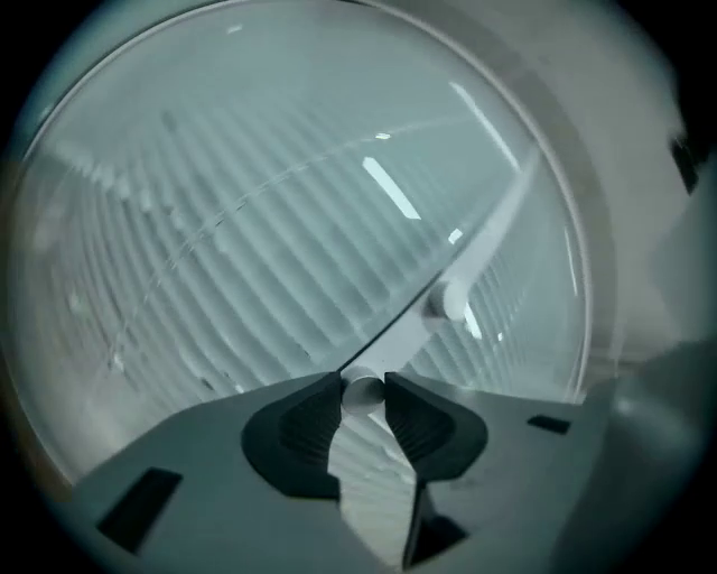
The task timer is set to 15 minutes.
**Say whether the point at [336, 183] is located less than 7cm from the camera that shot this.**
No

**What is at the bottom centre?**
The gripper's jaws

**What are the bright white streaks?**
They look like reflections of lights on a shiny, clear surface.

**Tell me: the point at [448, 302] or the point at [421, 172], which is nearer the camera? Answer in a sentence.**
Of the point at [448, 302] and the point at [421, 172], the camera is closer to the point at [448, 302].

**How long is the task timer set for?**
15 minutes

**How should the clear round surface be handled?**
Touch it gently and keep hard edges away so it doesn't get scratched.

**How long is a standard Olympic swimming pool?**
50 metres

